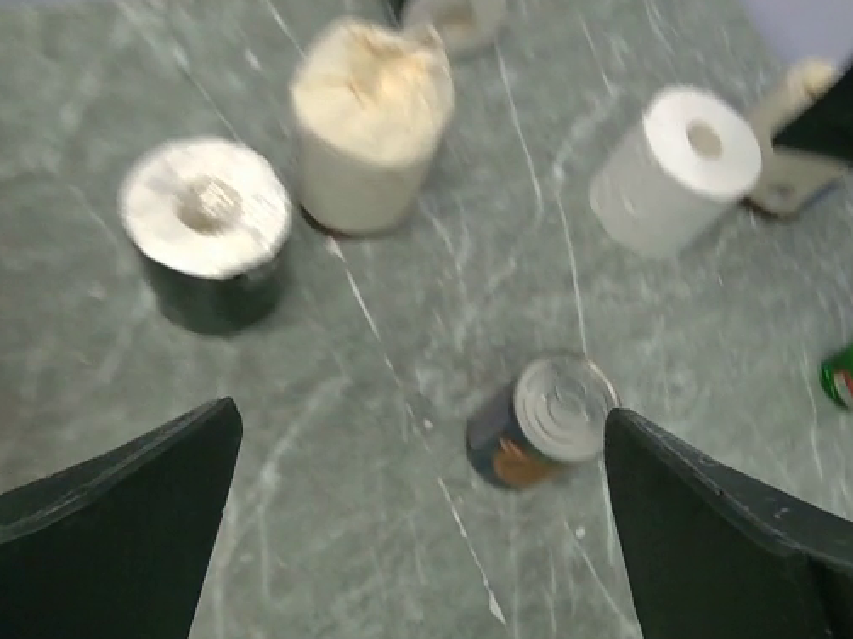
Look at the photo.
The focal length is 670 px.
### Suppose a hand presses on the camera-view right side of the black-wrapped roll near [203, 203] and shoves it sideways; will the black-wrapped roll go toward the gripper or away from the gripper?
Away from the gripper

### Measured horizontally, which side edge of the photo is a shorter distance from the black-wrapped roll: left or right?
Left

